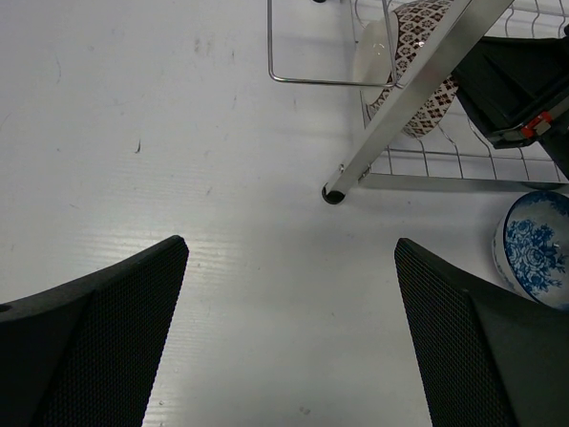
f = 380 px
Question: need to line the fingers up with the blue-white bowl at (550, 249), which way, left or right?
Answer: Right

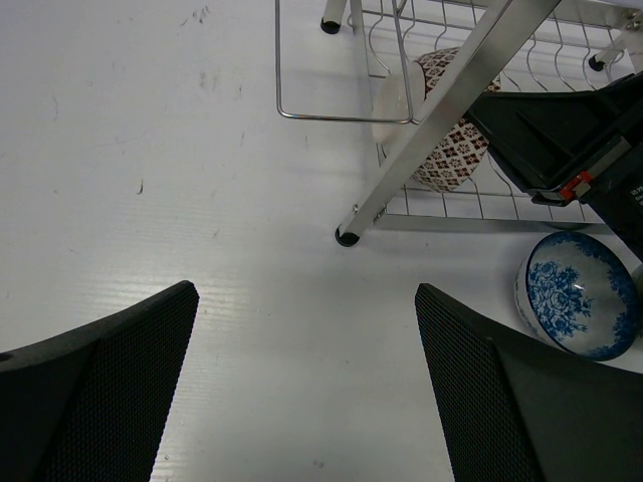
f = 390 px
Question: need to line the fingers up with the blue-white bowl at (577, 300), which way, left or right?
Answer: Right

